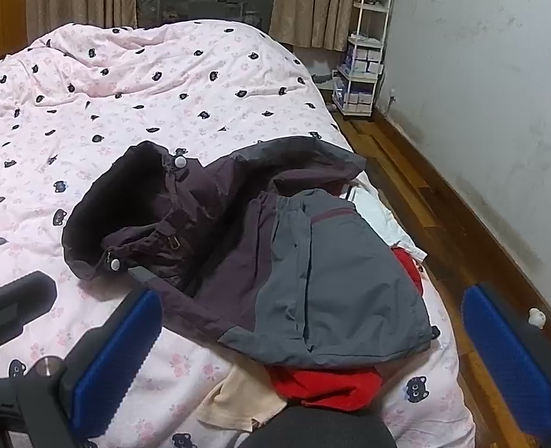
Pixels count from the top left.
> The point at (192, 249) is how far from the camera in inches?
17 in.
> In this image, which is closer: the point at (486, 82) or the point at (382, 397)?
The point at (382, 397).
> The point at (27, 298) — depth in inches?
6 in.
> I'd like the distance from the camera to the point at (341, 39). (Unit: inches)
81 in.
